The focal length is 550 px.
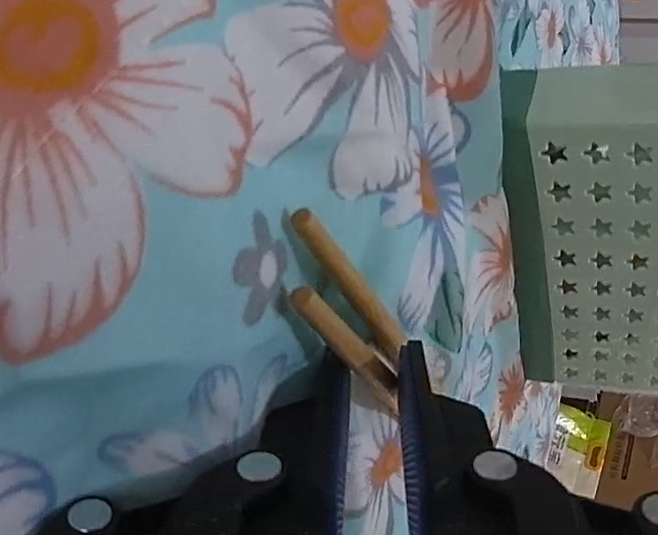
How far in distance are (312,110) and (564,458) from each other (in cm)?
164.3

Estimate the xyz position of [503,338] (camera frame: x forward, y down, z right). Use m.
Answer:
(0.230, 0.032, 0.076)

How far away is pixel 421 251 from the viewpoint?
14.0 cm

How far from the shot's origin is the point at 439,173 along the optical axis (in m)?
0.151

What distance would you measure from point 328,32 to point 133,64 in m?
0.043

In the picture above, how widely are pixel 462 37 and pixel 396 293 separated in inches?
3.02

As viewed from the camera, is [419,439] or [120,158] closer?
[120,158]

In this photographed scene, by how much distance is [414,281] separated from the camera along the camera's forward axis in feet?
0.458

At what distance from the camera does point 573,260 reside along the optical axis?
0.709 feet

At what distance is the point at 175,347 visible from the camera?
7.7cm

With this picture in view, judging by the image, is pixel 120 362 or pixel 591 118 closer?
pixel 120 362

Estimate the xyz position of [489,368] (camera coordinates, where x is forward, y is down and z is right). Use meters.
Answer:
(0.217, 0.043, 0.066)

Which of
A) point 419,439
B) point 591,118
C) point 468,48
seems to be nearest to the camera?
point 419,439

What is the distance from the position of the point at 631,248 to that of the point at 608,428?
161.2cm

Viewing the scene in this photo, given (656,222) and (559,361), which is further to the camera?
(559,361)

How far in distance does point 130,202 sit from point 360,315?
0.061 m

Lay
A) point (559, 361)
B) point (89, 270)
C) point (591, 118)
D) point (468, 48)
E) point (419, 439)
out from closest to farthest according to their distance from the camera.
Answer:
point (89, 270) → point (419, 439) → point (468, 48) → point (591, 118) → point (559, 361)

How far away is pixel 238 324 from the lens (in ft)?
0.285

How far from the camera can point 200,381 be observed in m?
0.082

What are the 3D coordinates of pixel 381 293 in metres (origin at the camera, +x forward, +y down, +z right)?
(0.126, 0.006, 0.012)

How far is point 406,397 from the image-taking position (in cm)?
10.3

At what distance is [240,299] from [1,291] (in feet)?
0.131

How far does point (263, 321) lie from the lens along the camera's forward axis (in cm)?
9.2
